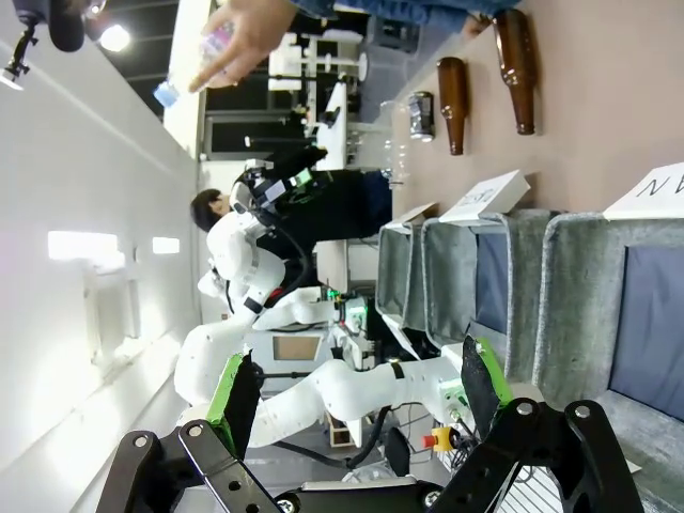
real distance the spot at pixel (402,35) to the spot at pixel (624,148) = 2.93 metres.
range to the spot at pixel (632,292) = 0.31 metres.
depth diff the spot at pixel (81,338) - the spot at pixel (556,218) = 1.95 metres.
